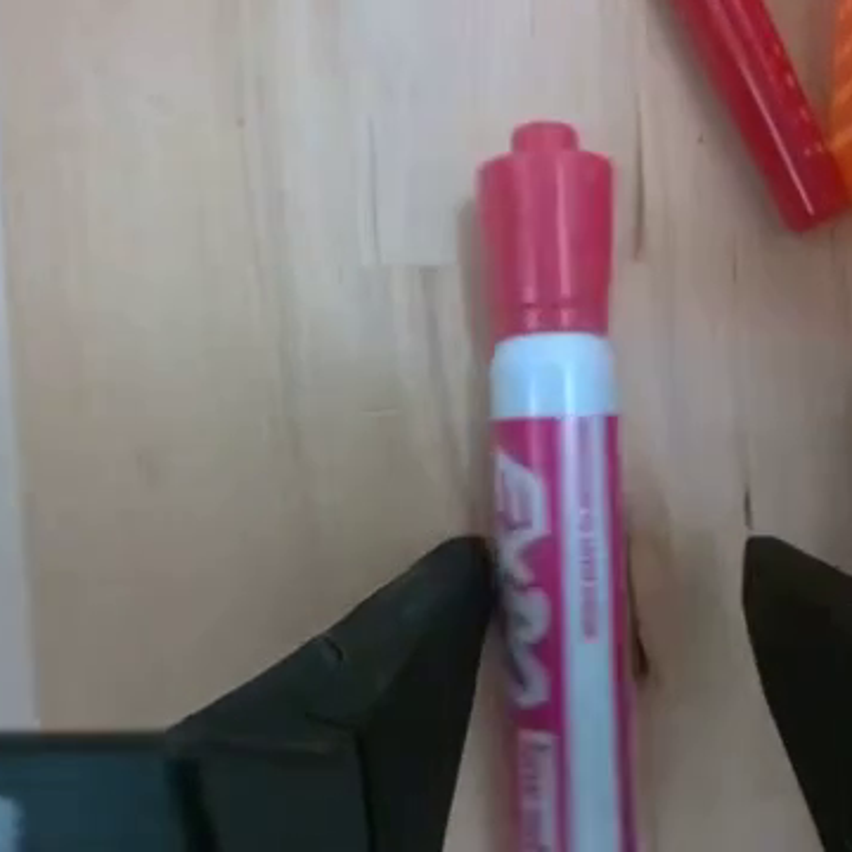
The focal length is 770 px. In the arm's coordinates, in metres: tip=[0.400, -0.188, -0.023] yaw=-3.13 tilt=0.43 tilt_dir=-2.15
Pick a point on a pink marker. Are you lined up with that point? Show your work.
Pink marker: at (557, 521)
Going straight down, the gripper lands at: (609, 560)
Error right in the picture ≈ -0.015 m
Error up in the picture ≈ 0.009 m
Picture right, in the arm's axes = (cos(yaw), sin(yaw)) = (cos(-3.13), sin(-3.13)) = (-1.000, -0.012)
Picture up, in the arm's axes = (-sin(yaw), cos(yaw)) = (0.012, -1.000)
Move = error right × picture right + error up × picture up = -0.015 × (-1.000, -0.012) + 0.009 × (0.012, -1.000) = (0.015, -0.009) m
Goal = tip + move = (0.400, -0.188) + (0.015, -0.009) = (0.415, -0.197) m
Distance to move = √(0.015² + (-0.009)²) = 0.017 m
Lined up (within 0.02 m)? 0.017 < 0.02, so yes
